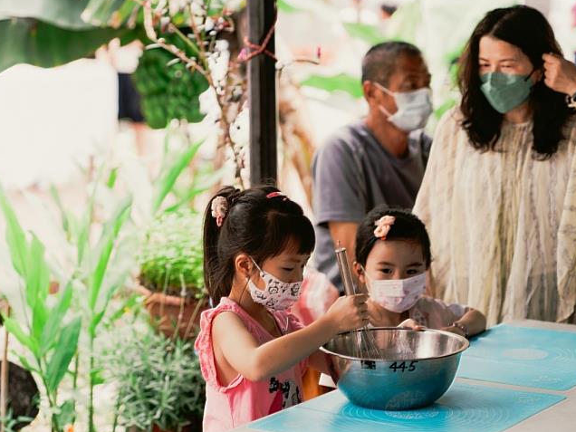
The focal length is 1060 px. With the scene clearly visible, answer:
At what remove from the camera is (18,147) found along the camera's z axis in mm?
3493

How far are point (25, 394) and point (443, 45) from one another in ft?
9.93

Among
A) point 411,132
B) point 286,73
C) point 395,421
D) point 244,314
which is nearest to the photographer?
point 395,421

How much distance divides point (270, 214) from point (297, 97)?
2447 millimetres

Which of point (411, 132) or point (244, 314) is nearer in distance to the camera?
point (244, 314)

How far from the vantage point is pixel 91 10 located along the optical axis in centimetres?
359

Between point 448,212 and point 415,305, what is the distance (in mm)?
450

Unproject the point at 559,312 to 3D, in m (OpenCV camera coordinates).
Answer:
(0.77, 0.28, 2.99)

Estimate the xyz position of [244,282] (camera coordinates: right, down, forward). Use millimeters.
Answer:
(-92, 142, 2271)

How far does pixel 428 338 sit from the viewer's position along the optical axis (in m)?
2.14

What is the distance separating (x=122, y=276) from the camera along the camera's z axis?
3.53 m

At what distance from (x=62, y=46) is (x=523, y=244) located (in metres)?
1.67

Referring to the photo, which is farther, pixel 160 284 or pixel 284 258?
pixel 160 284

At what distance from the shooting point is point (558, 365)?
235 centimetres

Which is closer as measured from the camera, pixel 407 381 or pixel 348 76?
pixel 407 381

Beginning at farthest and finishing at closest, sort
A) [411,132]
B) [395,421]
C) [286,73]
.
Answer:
[286,73] → [411,132] → [395,421]

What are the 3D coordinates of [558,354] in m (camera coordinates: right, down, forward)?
(0.63, 0.32, 2.46)

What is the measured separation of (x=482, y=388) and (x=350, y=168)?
147 cm

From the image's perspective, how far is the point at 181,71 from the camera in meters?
4.02

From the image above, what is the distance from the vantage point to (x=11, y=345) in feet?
11.6

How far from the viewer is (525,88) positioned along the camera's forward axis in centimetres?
297

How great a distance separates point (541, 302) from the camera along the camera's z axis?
9.82 feet

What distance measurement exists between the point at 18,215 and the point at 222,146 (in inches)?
31.5
